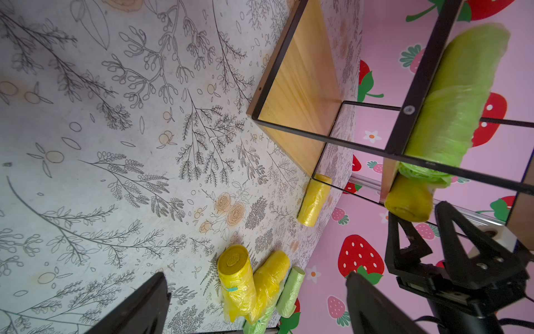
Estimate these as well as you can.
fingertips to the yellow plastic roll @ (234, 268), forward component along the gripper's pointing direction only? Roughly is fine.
~0.12 m
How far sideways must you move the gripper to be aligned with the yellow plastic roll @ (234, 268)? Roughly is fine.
0.04 m left
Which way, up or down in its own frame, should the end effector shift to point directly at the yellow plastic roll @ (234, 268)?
down
